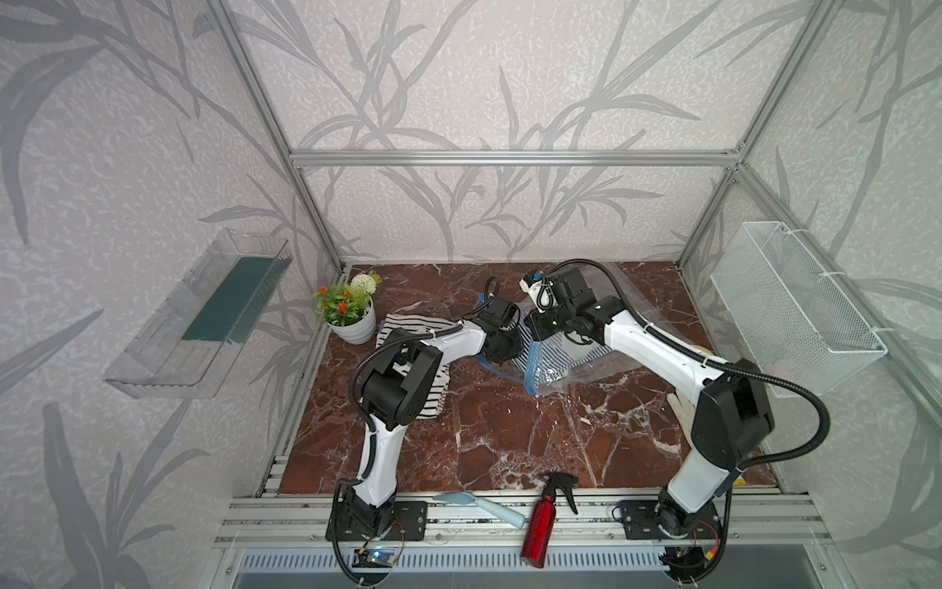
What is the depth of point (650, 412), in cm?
90.7
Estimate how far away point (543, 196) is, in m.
1.08
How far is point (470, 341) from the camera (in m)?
0.68
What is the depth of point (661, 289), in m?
1.17
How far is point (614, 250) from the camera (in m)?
1.25
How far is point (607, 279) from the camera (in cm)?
69.5
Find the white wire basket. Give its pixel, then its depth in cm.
(798, 325), 65.6 cm
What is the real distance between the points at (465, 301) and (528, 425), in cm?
42.6
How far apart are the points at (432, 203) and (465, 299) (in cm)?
30.8
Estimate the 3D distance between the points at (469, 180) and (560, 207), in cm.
28.9
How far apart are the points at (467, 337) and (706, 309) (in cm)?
86.5
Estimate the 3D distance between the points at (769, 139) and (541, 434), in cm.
91.2
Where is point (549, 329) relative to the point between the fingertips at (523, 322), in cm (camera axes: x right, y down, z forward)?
4.7, 0.7, -10.6
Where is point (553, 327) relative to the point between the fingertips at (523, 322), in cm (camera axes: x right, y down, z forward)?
5.3, 0.1, -12.3
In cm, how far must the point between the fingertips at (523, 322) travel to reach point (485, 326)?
14.7
